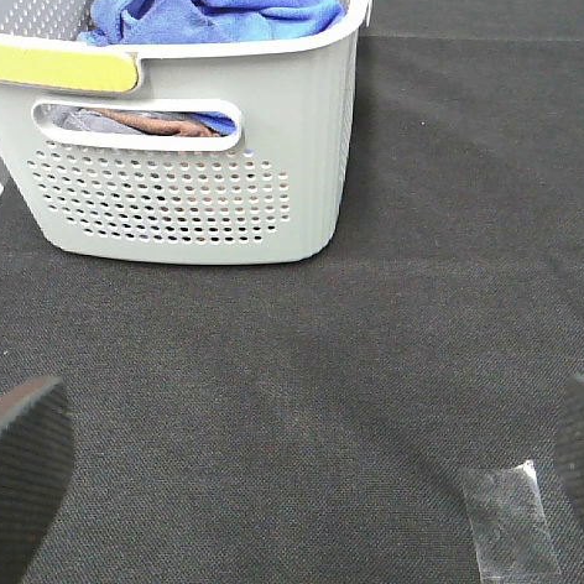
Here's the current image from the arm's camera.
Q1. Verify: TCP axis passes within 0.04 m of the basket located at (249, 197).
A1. No.

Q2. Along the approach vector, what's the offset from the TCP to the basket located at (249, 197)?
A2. 0.29 m.

